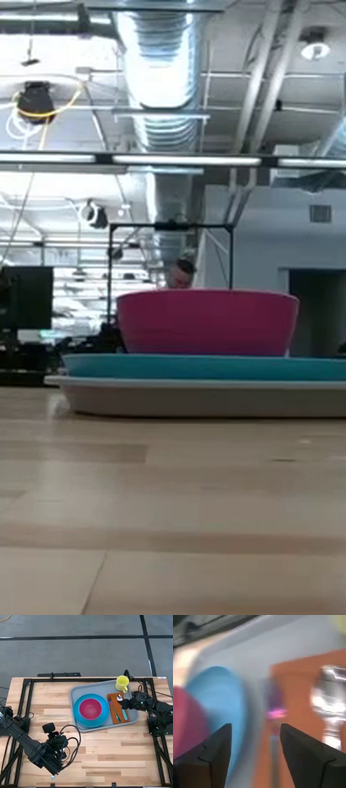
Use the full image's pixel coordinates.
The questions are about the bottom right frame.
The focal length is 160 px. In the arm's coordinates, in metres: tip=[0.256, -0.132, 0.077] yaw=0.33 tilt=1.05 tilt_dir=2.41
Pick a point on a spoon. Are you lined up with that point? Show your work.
Spoon: pixel (333, 706)
Going straight down, the gripper lands at: (301, 749)
Error right in the picture ~ 0.040 m
Error up in the picture ~ 0.035 m
Picture right, in the arm's axes = (cos(yaw), sin(yaw)) = (cos(0.33), sin(0.33)) = (0.946, 0.324)
Picture up, in the arm's axes = (-sin(yaw), cos(yaw)) = (-0.324, 0.946)
Move = error right * picture right + error up * picture up = 0.040 * (0.946, 0.324) + 0.035 * (-0.324, 0.946) = (0.026, 0.046) m
New position = tip + move = (0.256, -0.132) + (0.026, 0.046) = (0.282, -0.086) m
Distance to move = sqrt(0.026**2 + 0.046**2) = 0.053 m
Lined up (within 0.02 m)? 0.053 >= 0.02, so no
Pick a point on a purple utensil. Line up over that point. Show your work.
Purple utensil: pixel (275, 711)
Going straight down, the gripper lands at: (301, 749)
Error right in the picture ~ -0.024 m
Error up in the picture ~ 0.050 m
Picture right, in the arm's axes = (cos(yaw), sin(yaw)) = (cos(0.33), sin(0.33)) = (0.946, 0.324)
Picture up, in the arm's axes = (-sin(yaw), cos(yaw)) = (-0.324, 0.946)
Move = error right * picture right + error up * picture up = -0.024 * (0.946, 0.324) + 0.050 * (-0.324, 0.946) = (-0.039, 0.040) m
New position = tip + move = (0.256, -0.132) + (-0.039, 0.040) = (0.217, -0.092) m
Distance to move = sqrt((-0.039)**2 + 0.040**2) = 0.056 m
Lined up to begin with (within 0.02 m)? 0.056 >= 0.02, so no
